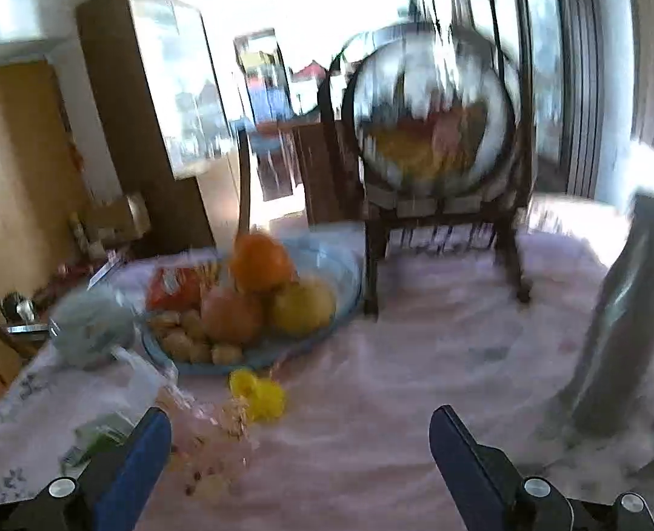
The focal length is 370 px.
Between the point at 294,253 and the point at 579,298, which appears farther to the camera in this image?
the point at 294,253

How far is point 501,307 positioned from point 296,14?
470.9 cm

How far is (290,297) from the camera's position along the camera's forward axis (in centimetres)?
41.7

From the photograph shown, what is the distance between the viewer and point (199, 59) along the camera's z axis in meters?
2.686

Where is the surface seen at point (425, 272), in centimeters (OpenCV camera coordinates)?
(14.2, 0.8, 52.6)

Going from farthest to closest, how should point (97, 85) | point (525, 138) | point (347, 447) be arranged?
point (97, 85) → point (525, 138) → point (347, 447)

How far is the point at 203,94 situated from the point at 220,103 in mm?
362

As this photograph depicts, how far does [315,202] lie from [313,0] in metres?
4.035

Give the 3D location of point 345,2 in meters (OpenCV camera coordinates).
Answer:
(0.289, -3.281, 3.777)

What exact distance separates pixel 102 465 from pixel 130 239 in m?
2.315

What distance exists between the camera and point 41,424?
0.338 meters

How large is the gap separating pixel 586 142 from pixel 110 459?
5.454ft

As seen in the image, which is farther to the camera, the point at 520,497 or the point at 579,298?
the point at 579,298

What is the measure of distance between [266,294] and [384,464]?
24.0 centimetres

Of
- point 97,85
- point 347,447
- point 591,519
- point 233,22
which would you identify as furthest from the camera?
point 233,22

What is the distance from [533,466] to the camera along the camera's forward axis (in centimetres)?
23.6

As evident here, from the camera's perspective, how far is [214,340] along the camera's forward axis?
41.9 cm

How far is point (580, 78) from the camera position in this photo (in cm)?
108.8

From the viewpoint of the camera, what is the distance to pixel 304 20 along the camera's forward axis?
12.809 feet

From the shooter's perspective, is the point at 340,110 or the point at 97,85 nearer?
the point at 340,110

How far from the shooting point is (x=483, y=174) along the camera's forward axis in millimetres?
427

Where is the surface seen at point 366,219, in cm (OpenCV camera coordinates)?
(4.9, -5.8, 46.5)

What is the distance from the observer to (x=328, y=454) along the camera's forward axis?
0.939ft
